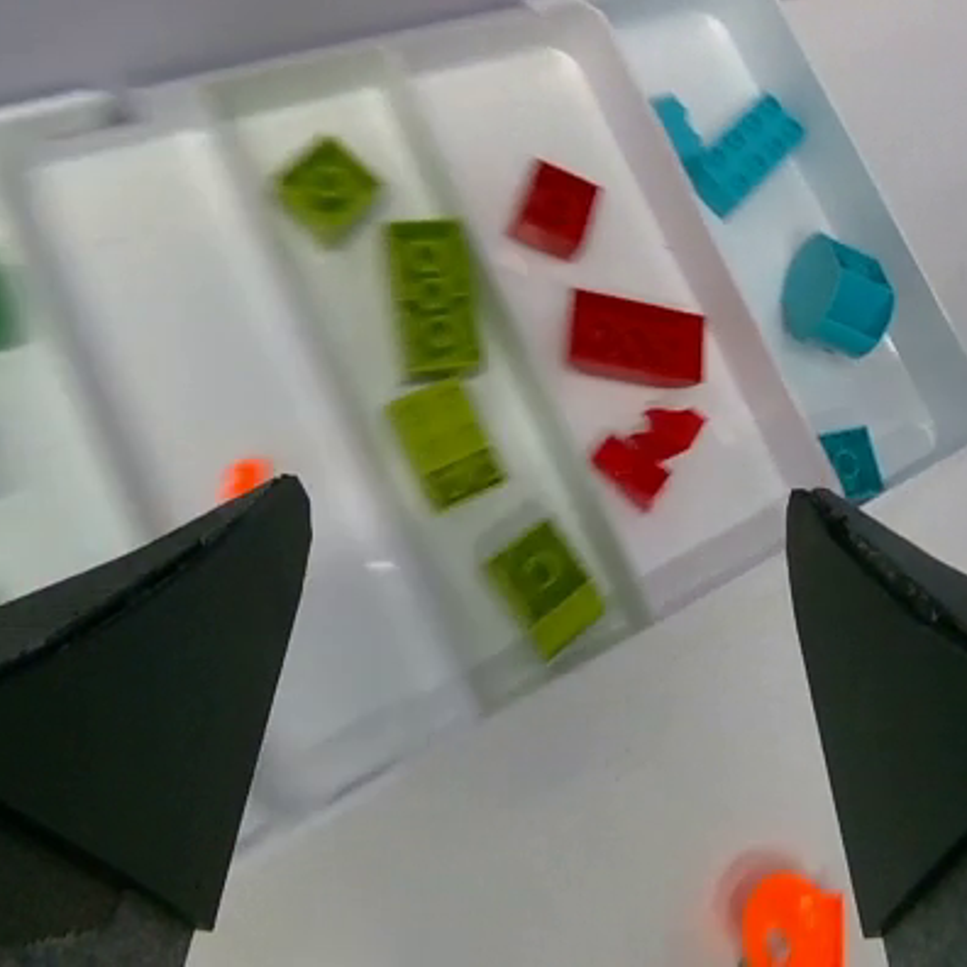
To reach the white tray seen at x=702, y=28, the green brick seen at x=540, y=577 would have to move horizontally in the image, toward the right.
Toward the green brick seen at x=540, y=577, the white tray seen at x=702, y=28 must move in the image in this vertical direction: down.
